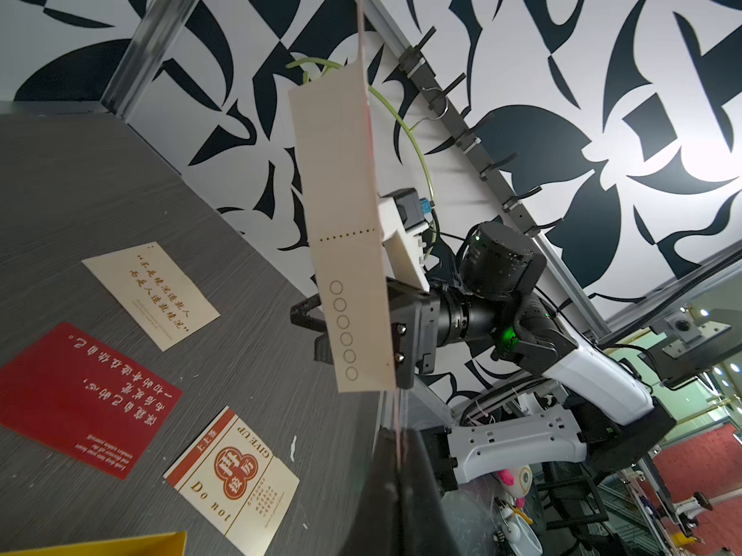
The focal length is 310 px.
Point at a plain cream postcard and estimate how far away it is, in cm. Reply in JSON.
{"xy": [151, 294], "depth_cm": 43.3}
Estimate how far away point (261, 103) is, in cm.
60.3
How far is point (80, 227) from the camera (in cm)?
41.1
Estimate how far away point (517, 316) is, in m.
0.32
